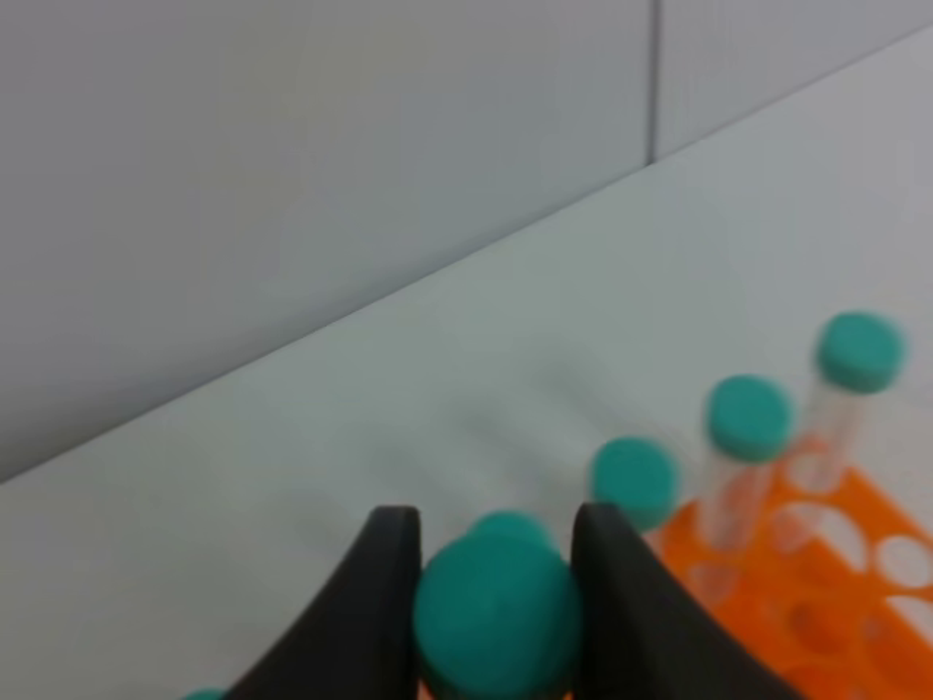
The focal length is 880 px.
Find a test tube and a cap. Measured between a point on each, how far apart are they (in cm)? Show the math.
Test tube: pixel (633, 473), depth: about 21.0 cm
Cap: pixel (750, 411), depth: about 22.0 cm
Offset across the image: about 3.4 cm
Depth offset = 22.0 - 21.0 = 1.0 cm
Straight-line distance = sqrt(offset across the image^2 + depth offset^2) = sqrt(3.4^2 + 1.0^2) = 3.5 cm
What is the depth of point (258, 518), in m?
0.34
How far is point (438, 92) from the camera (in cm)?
38.1
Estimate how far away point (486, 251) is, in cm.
44.1
